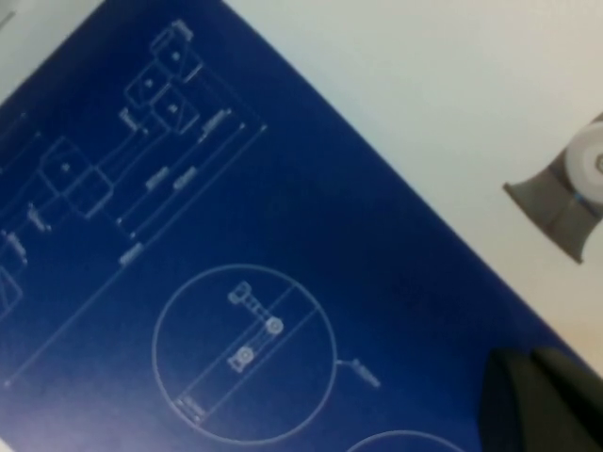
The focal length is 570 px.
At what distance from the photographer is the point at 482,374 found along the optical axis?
0.396 feet

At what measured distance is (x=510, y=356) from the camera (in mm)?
110

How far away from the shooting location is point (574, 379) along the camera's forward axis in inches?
3.94

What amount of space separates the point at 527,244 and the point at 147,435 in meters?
0.093

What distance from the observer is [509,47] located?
0.425ft

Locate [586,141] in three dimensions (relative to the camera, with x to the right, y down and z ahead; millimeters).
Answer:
(63, -21, 126)

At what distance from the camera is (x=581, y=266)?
0.408ft

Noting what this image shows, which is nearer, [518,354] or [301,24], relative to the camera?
[518,354]

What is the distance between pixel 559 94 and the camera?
12.7 cm

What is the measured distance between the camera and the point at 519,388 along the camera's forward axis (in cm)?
9.7

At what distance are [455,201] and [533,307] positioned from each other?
28 millimetres

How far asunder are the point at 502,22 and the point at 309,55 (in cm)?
4.4

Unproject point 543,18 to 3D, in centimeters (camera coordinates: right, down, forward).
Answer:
(5.5, -4.9, 12.9)

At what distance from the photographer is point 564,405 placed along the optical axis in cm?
9.2

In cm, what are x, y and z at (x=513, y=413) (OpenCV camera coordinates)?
(3.4, 2.8, 9.2)

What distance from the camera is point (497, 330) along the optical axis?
0.399 ft

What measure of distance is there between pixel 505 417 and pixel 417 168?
57mm

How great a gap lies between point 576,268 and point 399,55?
6.2 cm

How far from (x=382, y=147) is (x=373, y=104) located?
1.0 cm
